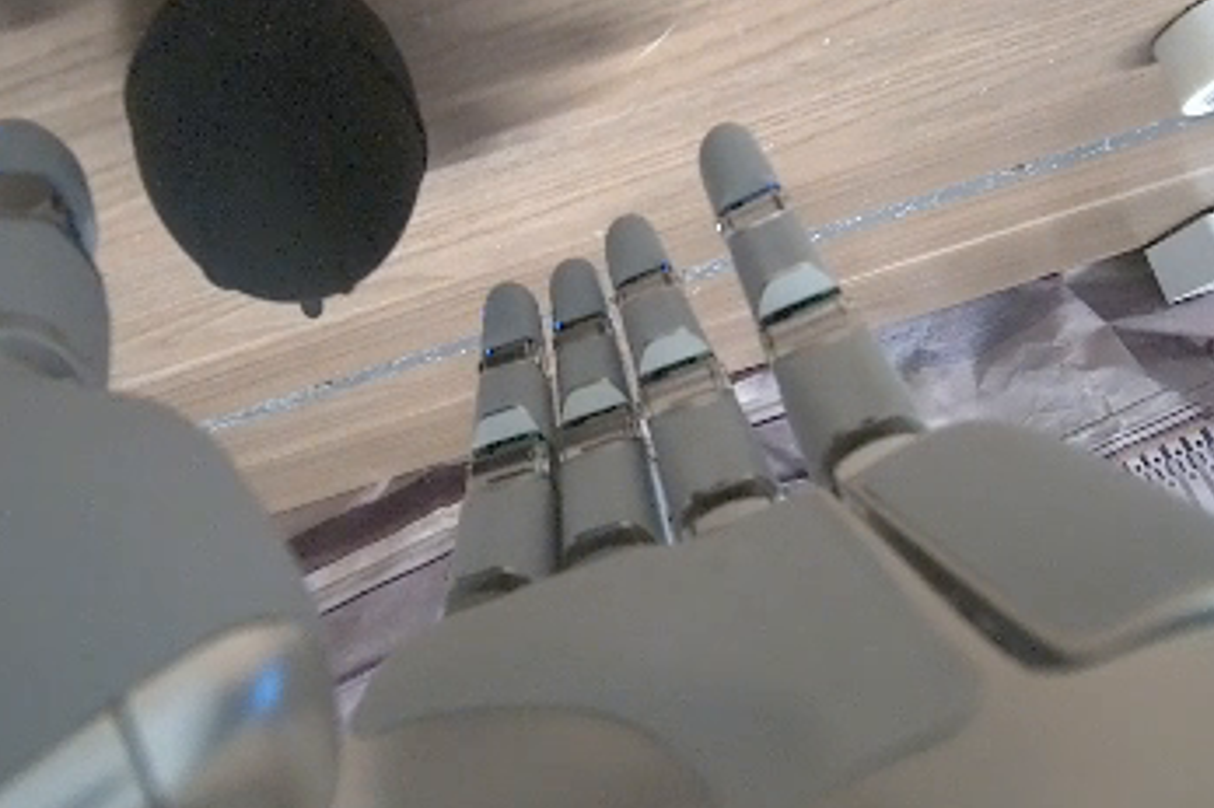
From the image, the width of the air blower is estimated at 5.0 cm.
The photo places the air blower at a depth of 12.8 cm.
